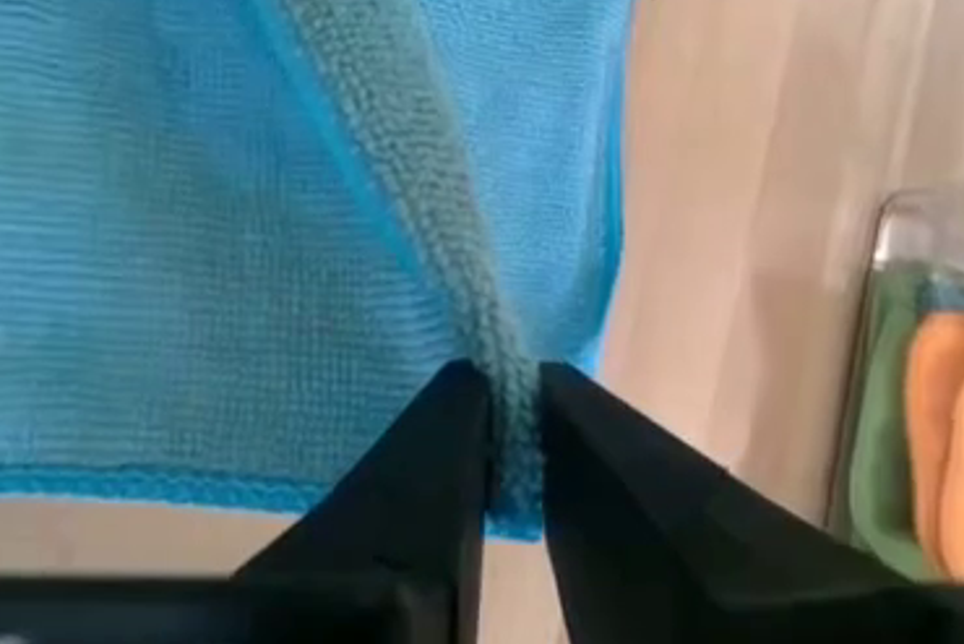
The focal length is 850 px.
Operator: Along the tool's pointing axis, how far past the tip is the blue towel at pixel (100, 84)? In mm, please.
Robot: About 67mm.
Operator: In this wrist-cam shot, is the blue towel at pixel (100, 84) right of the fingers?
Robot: No
